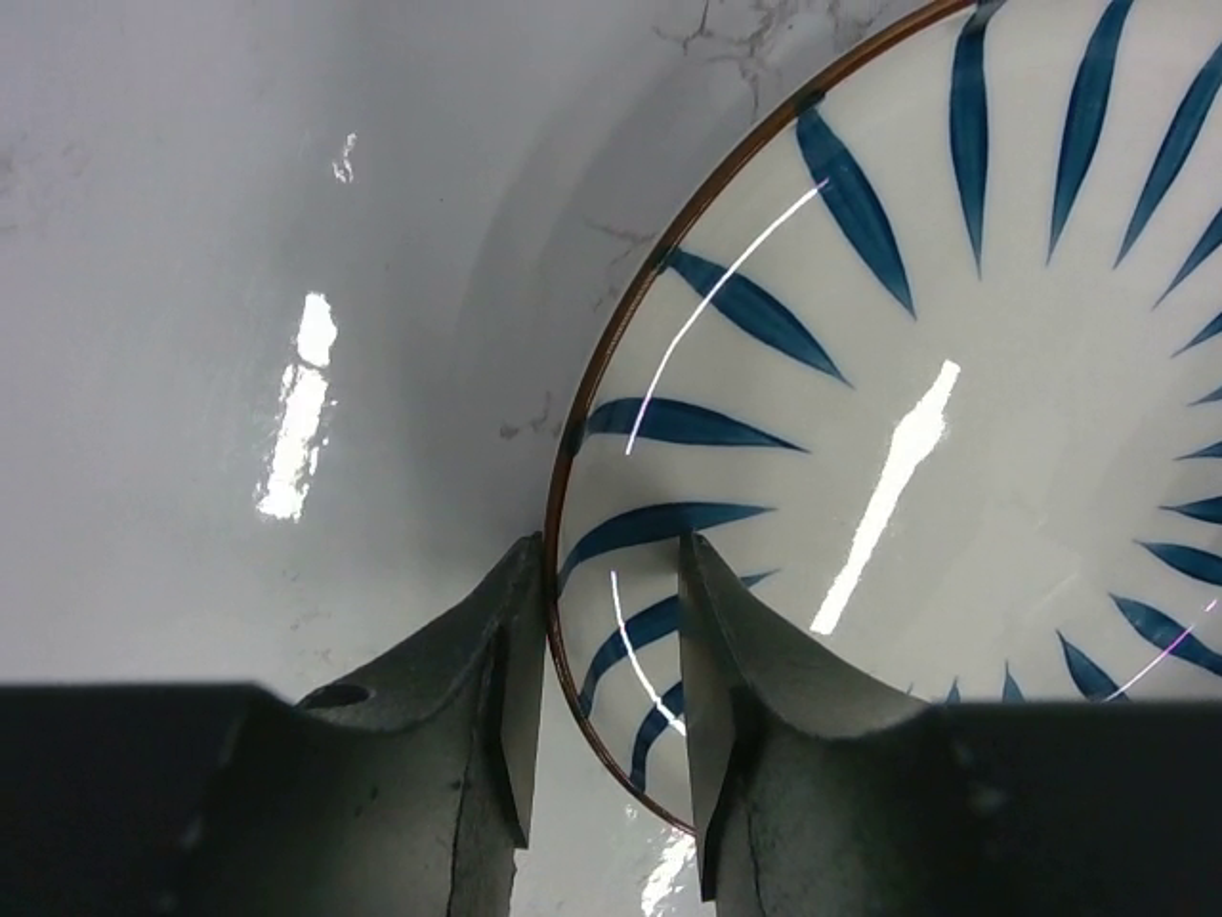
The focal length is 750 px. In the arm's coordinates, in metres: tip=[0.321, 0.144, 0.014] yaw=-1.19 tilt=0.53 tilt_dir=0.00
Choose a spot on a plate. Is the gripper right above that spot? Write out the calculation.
Plate: at (909, 363)
Going straight down, the gripper lands at: (613, 554)
Error right in the image: about 0.059 m
Error up in the image: about 0.035 m
Image right, in the arm's axes = (cos(yaw), sin(yaw)) = (cos(-1.19), sin(-1.19)) = (0.372, -0.928)
Image up, in the arm's axes = (-sin(yaw), cos(yaw)) = (0.928, 0.372)
Move = error right * image right + error up * image up = 0.059 * (0.372, -0.928) + 0.035 * (0.928, 0.372) = (0.054, -0.042) m
New position = tip + move = (0.321, 0.144) + (0.054, -0.042) = (0.375, 0.102) m
Distance to move = sqrt(0.054^2 + (-0.042)^2) = 0.068 m
Lined up (within 0.02 m)? 0.068 >= 0.02, so no
